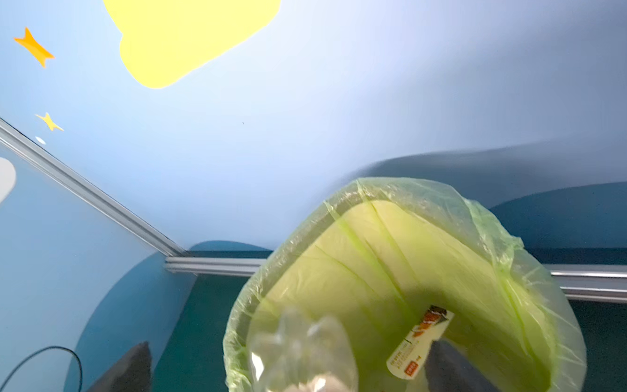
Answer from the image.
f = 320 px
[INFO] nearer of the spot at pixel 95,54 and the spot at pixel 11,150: The spot at pixel 95,54.
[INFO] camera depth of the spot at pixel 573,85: 27.0 centimetres.
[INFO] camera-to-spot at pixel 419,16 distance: 25.3 centimetres.
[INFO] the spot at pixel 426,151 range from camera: 36.5 centimetres.
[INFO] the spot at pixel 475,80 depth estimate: 28.6 centimetres.
